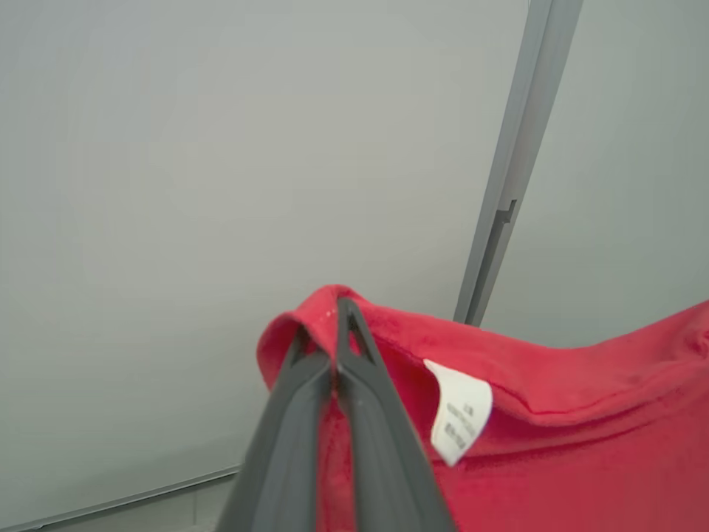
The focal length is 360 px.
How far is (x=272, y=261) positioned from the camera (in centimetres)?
39.0

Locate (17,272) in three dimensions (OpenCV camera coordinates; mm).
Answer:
(-299, 6, 302)

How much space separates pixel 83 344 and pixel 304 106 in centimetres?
32.9

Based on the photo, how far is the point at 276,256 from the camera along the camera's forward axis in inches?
15.30

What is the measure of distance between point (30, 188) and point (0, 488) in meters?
0.424

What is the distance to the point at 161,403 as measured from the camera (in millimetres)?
442

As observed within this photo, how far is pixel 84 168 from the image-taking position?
0.916ft

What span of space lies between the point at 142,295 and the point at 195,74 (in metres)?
0.218

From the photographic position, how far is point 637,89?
438 millimetres

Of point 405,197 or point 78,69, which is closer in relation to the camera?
point 78,69

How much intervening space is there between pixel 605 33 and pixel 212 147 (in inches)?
16.78

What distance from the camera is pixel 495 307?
0.585 metres

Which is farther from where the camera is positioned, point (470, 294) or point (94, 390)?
point (470, 294)

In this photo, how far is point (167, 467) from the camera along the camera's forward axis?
20.04 inches

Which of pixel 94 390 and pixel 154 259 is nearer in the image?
pixel 154 259

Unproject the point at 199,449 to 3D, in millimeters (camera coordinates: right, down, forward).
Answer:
(-221, 263, 513)

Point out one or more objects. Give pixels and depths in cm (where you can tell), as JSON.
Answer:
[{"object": "metal post", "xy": [509, 169], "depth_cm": 44.3}, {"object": "garment", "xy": [605, 444]}, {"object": "white label", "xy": [461, 411]}]

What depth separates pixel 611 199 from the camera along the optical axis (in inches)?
20.96
